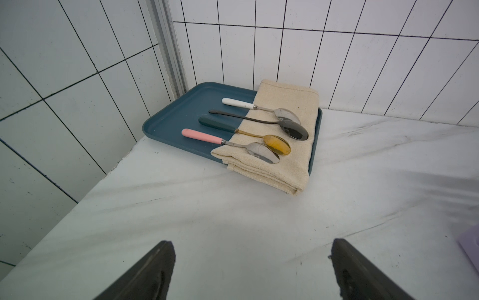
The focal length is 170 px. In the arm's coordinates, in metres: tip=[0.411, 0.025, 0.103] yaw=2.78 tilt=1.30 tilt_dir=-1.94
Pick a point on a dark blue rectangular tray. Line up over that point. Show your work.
Dark blue rectangular tray: pixel (177, 117)
Spot straight below the gripper: (243, 285)
Offset right in the image ≈ -0.141 m
Offset up in the image ≈ 0.263 m
Image right, in the arm's axes = (cos(yaw), sin(yaw)) = (cos(2.78), sin(2.78)) = (-0.935, 0.354)
Image up, in the arm's axes = (-sin(yaw), cos(yaw)) = (-0.354, -0.935)
Move = offset right × image right + offset up × image up = -0.141 × (-0.935, 0.354) + 0.263 × (-0.354, -0.935) = (0.039, -0.296) m
New position = tip + move = (0.411, 0.025) + (0.039, -0.296) = (0.450, -0.271) m
Length of the move = √(0.039² + (-0.296)²) = 0.299 m
Lined up to begin with (within 0.02 m)? 0.299 ≥ 0.02, so no
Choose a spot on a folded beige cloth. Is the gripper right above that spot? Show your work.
Folded beige cloth: pixel (285, 166)
Spot straight below the gripper: (243, 285)
Offset right in the image ≈ 0.057 m
Offset up in the image ≈ 0.125 m
Image right, in the arm's axes = (cos(yaw), sin(yaw)) = (cos(2.78), sin(2.78)) = (-0.935, 0.354)
Image up, in the arm's axes = (-sin(yaw), cos(yaw)) = (-0.354, -0.935)
Move = offset right × image right + offset up × image up = 0.057 × (-0.935, 0.354) + 0.125 × (-0.354, -0.935) = (-0.098, -0.097) m
New position = tip + move = (0.411, 0.025) + (-0.098, -0.097) = (0.313, -0.072) m
Length of the move = √((-0.098)² + (-0.097)²) = 0.138 m
Lined up (within 0.02 m)? 0.138 ≥ 0.02, so no
